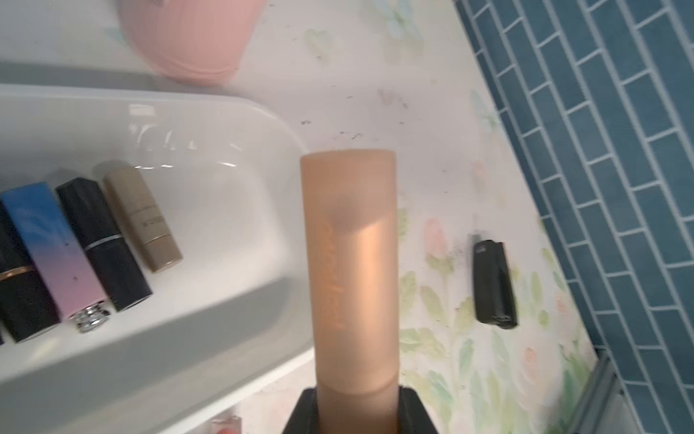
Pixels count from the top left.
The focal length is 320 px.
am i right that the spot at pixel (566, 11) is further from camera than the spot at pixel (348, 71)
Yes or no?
Yes
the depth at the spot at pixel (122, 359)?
~7.7 inches
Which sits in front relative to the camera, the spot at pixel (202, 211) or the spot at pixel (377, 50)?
The spot at pixel (202, 211)
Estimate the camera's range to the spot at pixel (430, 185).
~16.2 inches
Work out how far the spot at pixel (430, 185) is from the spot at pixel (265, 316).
~10.2 inches
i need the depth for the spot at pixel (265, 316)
~9.8 inches
